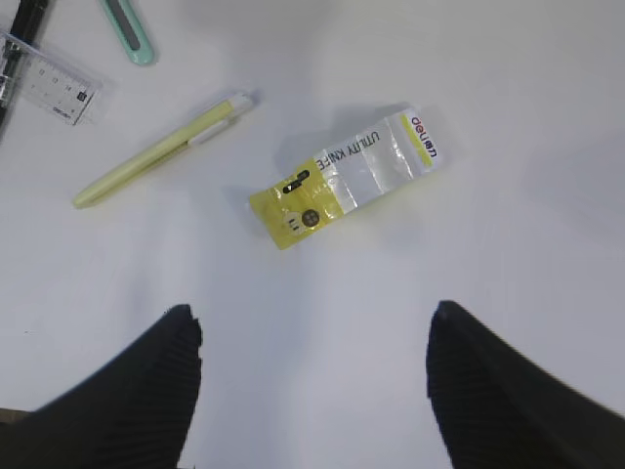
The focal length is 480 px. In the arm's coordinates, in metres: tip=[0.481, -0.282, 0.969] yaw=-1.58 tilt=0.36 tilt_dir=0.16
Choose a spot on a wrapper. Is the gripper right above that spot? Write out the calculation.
Wrapper: pixel (345, 176)
Where the gripper would land: (323, 237)
Error right in the picture ≈ 0.013 m
Error up in the picture ≈ 0.038 m
Picture right, in the arm's axes = (cos(yaw), sin(yaw)) = (cos(-1.58), sin(-1.58)) = (-0.009, -1.000)
Picture up, in the arm's axes = (-sin(yaw), cos(yaw)) = (1.000, -0.009)
Move = error right · picture right + error up · picture up = 0.013 · (-0.009, -1.000) + 0.038 · (1.000, -0.009) = (0.038, -0.013) m
Target = tip + move = (0.481, -0.282) + (0.038, -0.013) = (0.519, -0.295) m
Length of the move = √(0.038² + (-0.013)²) = 0.040 m
Lined up (within 0.02 m)? 0.040 ≥ 0.02, so no
